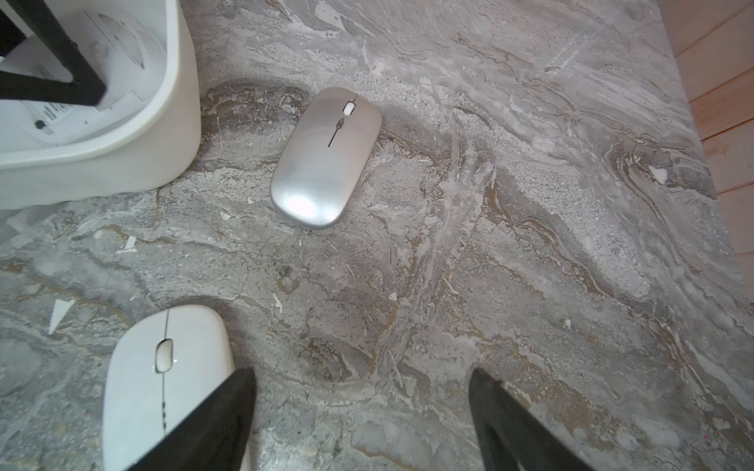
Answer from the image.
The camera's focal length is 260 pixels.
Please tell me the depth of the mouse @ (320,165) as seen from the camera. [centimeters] 18.5
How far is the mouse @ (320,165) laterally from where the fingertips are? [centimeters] left: 3.1
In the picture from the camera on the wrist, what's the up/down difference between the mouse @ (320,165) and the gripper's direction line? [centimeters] up: 4.4
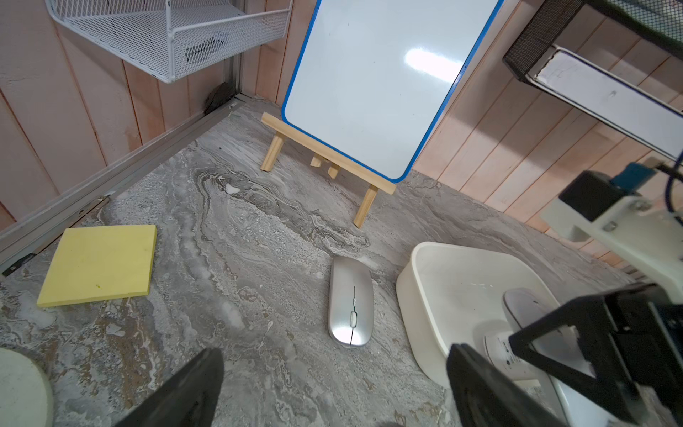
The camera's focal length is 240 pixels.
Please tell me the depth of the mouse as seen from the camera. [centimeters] 28.2
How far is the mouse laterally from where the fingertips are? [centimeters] right: 2.0
